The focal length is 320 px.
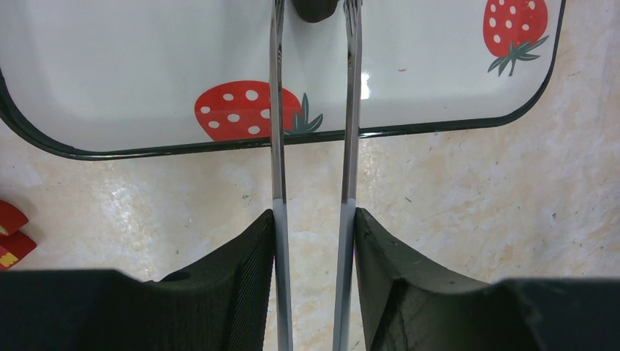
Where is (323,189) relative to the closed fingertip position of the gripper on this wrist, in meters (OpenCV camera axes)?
(0.006, -0.009, 0.088)

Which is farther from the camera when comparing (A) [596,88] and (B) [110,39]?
(A) [596,88]

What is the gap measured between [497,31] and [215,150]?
0.216m

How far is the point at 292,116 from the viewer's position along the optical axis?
21.2 cm

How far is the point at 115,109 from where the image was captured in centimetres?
18.9

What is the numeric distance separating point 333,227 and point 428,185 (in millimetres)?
85

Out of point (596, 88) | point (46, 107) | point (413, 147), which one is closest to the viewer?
point (46, 107)

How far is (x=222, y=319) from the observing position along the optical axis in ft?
0.190

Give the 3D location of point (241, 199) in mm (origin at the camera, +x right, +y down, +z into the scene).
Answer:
(-53, 17, 226)

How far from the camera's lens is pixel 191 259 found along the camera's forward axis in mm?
231

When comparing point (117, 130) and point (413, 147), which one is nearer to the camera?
point (117, 130)

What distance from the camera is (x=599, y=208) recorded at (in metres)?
0.305

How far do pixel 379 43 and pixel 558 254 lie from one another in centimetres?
28.0

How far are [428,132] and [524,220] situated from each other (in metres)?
0.138

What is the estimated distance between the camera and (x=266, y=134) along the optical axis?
0.669ft

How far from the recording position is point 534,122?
26.1cm

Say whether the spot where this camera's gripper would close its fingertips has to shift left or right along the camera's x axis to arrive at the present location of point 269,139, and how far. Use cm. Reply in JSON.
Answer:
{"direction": "left", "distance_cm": 2.9}

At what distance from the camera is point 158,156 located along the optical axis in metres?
0.206

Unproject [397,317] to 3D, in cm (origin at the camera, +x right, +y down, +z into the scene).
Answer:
(1.8, 3.1, 6.9)

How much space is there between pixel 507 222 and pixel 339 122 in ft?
0.624

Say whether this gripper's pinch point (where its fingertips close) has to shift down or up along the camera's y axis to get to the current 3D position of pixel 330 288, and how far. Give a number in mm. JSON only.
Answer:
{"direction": "down", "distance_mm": 76}

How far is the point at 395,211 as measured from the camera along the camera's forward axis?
25.7 centimetres

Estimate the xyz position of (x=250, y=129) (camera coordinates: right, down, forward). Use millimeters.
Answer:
(-42, -30, 204)

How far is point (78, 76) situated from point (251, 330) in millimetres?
182

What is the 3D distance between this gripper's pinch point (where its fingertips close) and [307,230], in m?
0.099

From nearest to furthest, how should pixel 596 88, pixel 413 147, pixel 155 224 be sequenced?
pixel 155 224 → pixel 413 147 → pixel 596 88
